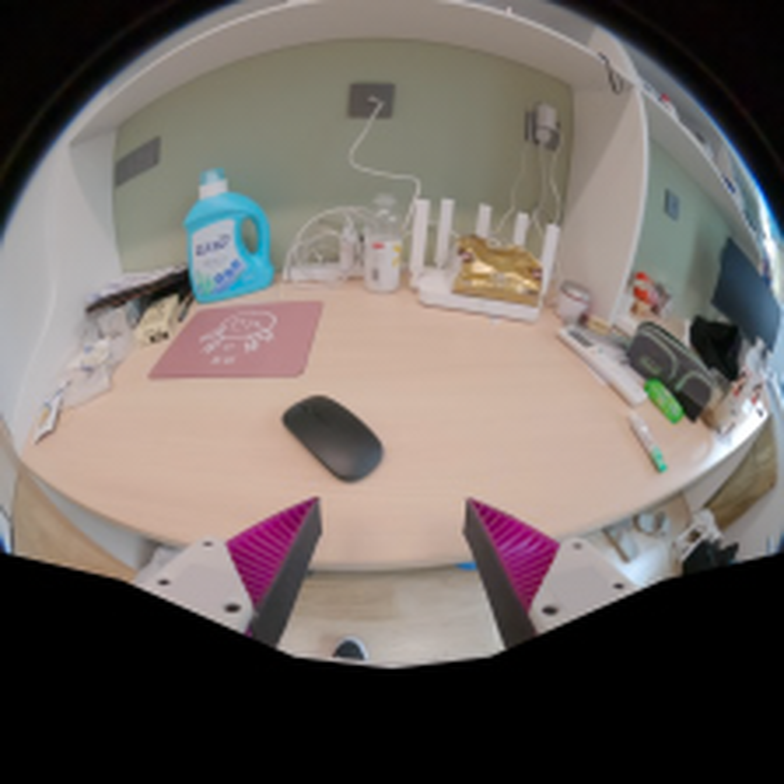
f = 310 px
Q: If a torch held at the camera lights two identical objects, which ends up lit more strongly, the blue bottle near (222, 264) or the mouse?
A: the mouse
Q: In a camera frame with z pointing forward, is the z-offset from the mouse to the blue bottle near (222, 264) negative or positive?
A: positive
